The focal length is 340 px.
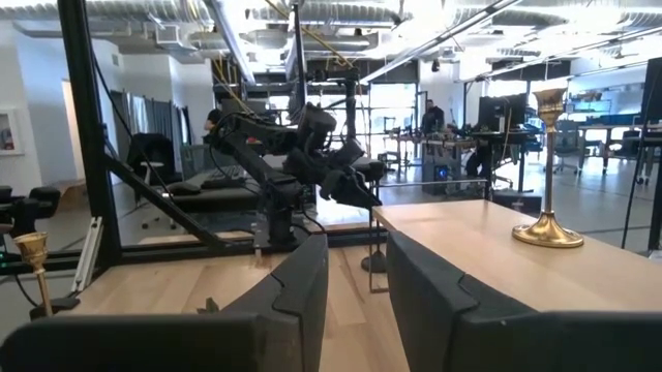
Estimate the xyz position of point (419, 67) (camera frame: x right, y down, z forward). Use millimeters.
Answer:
(1446, -1908, 5292)

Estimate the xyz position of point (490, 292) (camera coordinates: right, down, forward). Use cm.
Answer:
(3.2, 2.1, 6.6)

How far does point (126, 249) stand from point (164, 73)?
17.017 ft

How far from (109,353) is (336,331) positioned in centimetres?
46.1

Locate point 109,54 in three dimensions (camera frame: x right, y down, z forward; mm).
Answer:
(-3241, -1983, 4914)

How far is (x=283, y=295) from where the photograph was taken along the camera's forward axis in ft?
0.211

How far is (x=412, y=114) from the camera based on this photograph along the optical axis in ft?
17.296

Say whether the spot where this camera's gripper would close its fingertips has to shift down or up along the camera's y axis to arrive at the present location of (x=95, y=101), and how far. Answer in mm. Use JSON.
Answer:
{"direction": "up", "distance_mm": 186}

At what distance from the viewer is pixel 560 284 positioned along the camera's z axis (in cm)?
27.7

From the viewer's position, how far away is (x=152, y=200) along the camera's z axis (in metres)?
0.707

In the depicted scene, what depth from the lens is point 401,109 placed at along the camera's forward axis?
5.304 meters

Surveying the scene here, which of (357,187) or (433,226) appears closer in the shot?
(433,226)

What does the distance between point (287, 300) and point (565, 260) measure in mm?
359

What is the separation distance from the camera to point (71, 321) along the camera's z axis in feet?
0.113

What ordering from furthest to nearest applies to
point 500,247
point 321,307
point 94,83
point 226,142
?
point 226,142 > point 94,83 > point 500,247 > point 321,307

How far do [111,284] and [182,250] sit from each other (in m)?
0.150

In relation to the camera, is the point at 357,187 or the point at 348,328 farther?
the point at 357,187

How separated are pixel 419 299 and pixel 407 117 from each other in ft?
18.044

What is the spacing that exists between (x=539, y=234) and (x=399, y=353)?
0.216 m

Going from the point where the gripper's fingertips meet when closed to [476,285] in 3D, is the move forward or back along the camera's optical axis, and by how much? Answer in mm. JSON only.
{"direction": "back", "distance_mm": 40}

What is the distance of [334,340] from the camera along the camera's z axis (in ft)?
1.440

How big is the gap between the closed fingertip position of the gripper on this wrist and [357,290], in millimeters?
488

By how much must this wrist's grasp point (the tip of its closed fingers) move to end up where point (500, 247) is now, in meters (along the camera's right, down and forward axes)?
(0.176, 0.046, 0.252)

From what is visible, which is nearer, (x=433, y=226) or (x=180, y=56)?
(x=433, y=226)

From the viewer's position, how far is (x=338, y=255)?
2.396 ft

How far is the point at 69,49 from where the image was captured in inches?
24.35

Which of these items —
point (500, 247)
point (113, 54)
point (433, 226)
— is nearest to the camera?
point (500, 247)
